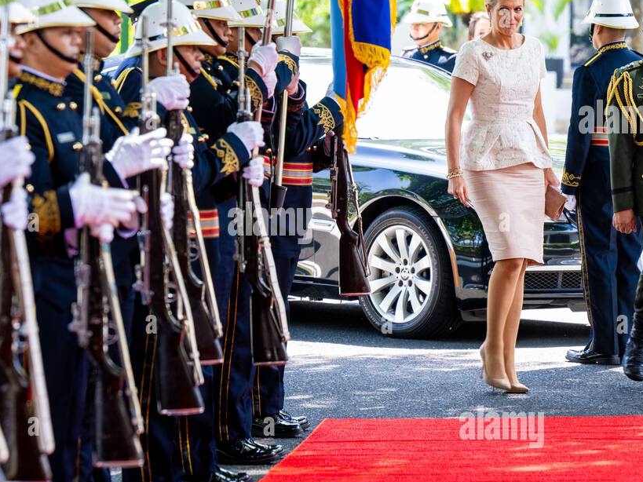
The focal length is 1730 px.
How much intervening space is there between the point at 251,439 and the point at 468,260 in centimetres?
339

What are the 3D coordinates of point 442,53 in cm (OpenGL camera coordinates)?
(94, 145, -1346)

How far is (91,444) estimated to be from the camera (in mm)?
5556

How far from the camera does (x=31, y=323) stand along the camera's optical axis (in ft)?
15.7

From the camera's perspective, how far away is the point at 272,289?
7534 millimetres

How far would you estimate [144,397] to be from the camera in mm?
6434

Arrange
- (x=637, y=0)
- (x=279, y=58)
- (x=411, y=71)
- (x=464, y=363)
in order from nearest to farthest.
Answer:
1. (x=279, y=58)
2. (x=464, y=363)
3. (x=411, y=71)
4. (x=637, y=0)

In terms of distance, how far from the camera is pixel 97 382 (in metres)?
5.28

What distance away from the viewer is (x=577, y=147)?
10212 millimetres

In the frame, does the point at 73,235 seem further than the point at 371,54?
No

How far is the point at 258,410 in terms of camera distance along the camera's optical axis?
27.5 ft

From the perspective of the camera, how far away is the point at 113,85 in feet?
21.0

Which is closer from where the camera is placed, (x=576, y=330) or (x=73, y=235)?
(x=73, y=235)

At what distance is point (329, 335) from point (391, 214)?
3.13 ft

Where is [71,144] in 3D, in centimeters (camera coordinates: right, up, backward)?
(-79, 31, -542)

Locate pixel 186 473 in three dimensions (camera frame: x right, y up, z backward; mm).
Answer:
(-550, -949, -7028)

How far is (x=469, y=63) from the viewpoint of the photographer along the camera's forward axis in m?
9.09

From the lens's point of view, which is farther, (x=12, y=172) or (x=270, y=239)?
(x=270, y=239)

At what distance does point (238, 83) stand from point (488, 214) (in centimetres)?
210

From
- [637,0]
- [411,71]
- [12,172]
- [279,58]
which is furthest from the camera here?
[637,0]

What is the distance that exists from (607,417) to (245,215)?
2.43 meters

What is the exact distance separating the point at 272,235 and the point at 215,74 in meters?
1.09

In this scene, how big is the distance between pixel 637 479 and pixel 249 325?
180 cm
